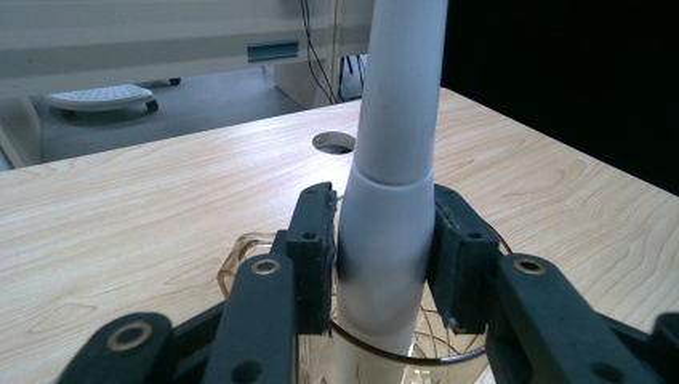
What's the depth of point [470, 39] in this frame? 112.3 cm
What's the depth of the white toothbrush handle @ [393, 199] in this frame? 8.0 cm
What's the depth of point [68, 242] in this frame? 24.0 cm
What's the depth of point [191, 23] in this frame? 111.1 cm
What's the depth of point [359, 77] in this frame? 170.5 cm
What's the depth of point [141, 295] in this frame? 21.2 cm
i need the depth for point [357, 109] 45.0 cm
How far is point [98, 266] from me, looking through this camera? 22.6 cm
